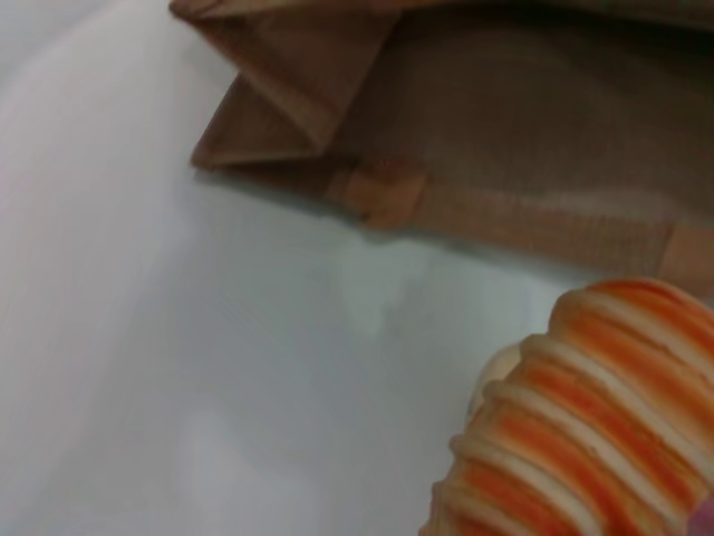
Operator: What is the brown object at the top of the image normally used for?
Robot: Carrying or holding items.
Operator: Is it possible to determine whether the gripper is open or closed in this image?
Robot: No, the gripper's state cannot be clearly determined from this image.
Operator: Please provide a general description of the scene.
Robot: A brown, folded object resembling a bag rests on a smooth, pale surface in the upper part of the image. In the lower right corner, a ridged object with orange and cream stripes appears close to the camera. The image is somewhat blurry, and much of the pale surface is empty.
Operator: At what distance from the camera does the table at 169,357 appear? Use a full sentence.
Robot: The distance from the camera to the table at 169,357 comes out to 31cm.
